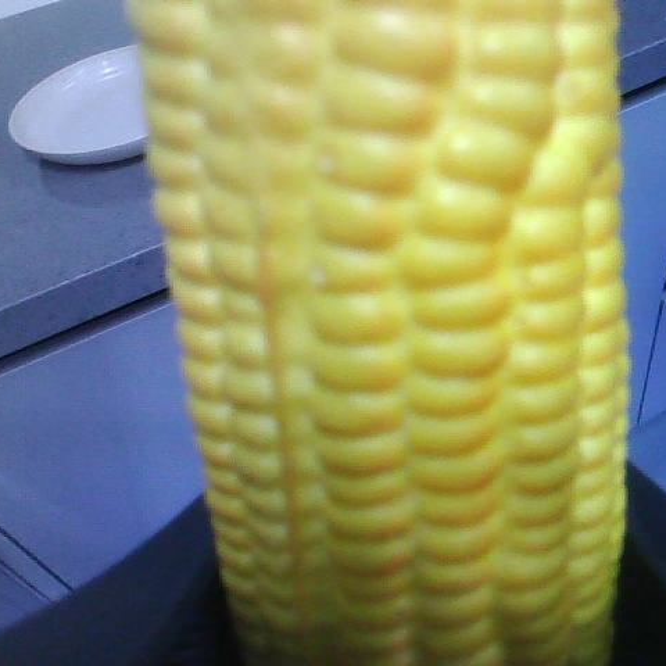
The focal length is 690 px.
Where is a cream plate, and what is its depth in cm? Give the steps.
Pixel: (81, 117)
Edge pixels: (70, 66), (82, 162)
Size in pixels = √((82 − 70)² + (162 − 66)²) = 97 px
Actual size ≈ 9.0 cm
Distance = focal length × actual size ÷ size in pixels = 690 × 9.0 ÷ 97 = 64.0 cm
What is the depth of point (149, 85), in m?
0.072
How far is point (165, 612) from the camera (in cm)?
7.3
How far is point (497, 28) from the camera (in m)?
0.063
